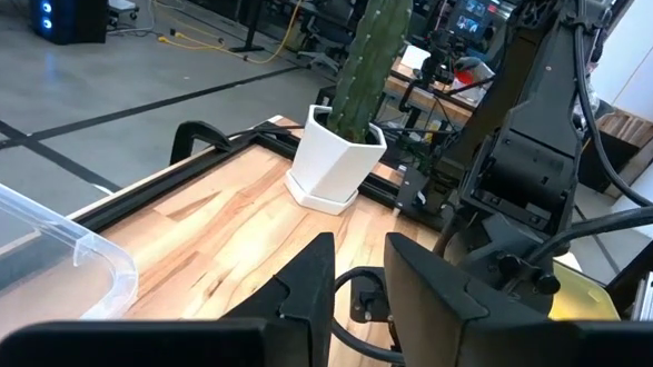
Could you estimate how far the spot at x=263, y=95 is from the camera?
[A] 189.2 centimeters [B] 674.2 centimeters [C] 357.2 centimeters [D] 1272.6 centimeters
C
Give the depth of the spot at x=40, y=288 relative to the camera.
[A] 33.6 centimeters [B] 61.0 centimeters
A
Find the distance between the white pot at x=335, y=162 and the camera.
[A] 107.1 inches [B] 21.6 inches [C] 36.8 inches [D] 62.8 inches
B
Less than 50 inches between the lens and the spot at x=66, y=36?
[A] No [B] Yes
A
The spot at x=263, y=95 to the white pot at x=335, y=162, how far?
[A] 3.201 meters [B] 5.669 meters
A
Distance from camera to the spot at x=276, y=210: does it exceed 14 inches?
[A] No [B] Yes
B
